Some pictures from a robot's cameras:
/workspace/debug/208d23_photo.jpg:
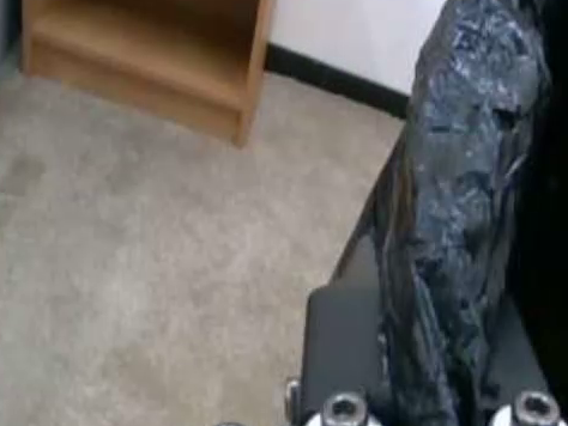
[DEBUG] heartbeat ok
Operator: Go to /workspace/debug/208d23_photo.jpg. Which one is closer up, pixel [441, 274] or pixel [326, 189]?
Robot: pixel [441, 274]
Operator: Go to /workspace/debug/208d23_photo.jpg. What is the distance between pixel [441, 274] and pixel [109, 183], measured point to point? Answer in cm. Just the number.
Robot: 89.3
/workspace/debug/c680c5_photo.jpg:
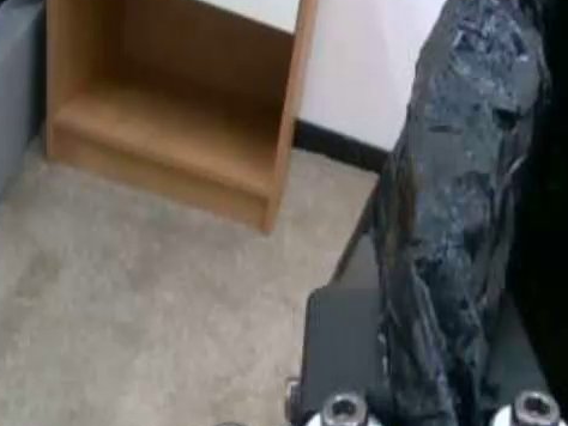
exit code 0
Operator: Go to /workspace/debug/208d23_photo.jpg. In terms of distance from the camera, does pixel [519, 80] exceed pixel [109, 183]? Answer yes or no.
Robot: No.
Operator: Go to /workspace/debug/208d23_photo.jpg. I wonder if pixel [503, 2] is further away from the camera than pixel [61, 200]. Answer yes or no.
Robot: No.
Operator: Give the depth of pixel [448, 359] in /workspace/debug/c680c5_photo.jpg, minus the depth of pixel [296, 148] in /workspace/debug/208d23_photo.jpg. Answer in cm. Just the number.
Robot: -107.2
